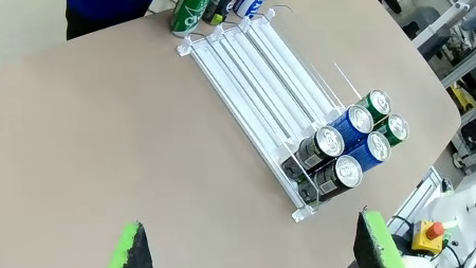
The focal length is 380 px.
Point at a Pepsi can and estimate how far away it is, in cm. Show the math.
Position in the image: (354, 124)
Edges: (343, 113), (364, 138)
Apparent size = sqrt((364 - 343)**2 + (138 - 113)**2) = 33 px
True size ~ 5.2 cm
Distance from the camera = focal length * true size / apparent size = 380 * 5.2 / 33 = 59.9 cm
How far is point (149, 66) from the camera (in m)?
0.655
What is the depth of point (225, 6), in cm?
72.0
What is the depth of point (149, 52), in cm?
66.7
